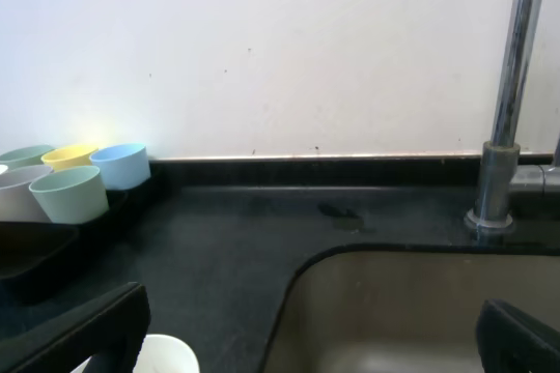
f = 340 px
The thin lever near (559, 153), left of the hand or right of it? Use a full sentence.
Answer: The thin lever near (559, 153) lies to the gripper's right.
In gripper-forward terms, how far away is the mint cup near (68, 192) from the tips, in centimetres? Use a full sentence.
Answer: The gripper's remaining advance to be level with the mint cup near (68, 192) is 27.0 centimetres.
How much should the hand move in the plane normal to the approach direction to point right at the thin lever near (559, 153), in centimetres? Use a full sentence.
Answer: The alignment correction needed for the thin lever near (559, 153) in the gripper frame is 25.3 centimetres to the right and 5.8 centimetres down.
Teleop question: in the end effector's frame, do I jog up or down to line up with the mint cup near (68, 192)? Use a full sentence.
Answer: In the gripper's own frame, pointing straight at the mint cup near (68, 192) requires the gripper to move down.
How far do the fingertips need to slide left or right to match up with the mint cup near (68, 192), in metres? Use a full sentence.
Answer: The side-to-side move that centers the gripper on the mint cup near (68, 192) is 0.289 metres to the left.
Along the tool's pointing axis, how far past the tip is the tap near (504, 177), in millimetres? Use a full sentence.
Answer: In the pointing direction, the distance still to close between the jaws and the tap near (504, 177) is 248 millimetres.
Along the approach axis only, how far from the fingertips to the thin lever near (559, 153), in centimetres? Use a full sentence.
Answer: In the pointing direction, the distance still to close between the jaws and the thin lever near (559, 153) is 26.4 centimetres.
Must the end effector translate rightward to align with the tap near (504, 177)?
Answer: Yes
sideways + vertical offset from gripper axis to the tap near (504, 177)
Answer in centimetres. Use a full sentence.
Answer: To line the gripper up with the tap near (504, 177) in its own frame, it should move 19.3 centimetres to the right and 7.8 centimetres down.
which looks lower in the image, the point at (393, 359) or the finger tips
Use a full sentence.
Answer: In the image, the point at (393, 359) appears lower than the finger tips.
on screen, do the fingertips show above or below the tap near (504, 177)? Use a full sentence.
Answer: In the picture, the fingertips are below the tap near (504, 177).
